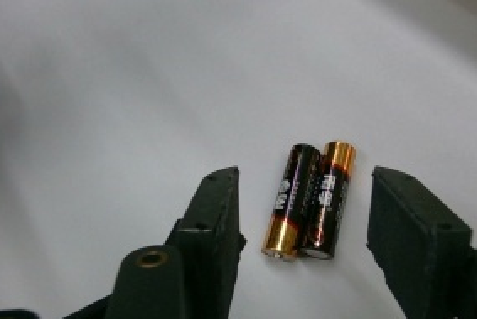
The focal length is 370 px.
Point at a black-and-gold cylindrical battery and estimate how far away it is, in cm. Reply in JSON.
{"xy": [289, 220], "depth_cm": 14.4}
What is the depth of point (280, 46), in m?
0.206
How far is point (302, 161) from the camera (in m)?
0.155
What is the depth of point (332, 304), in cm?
13.9
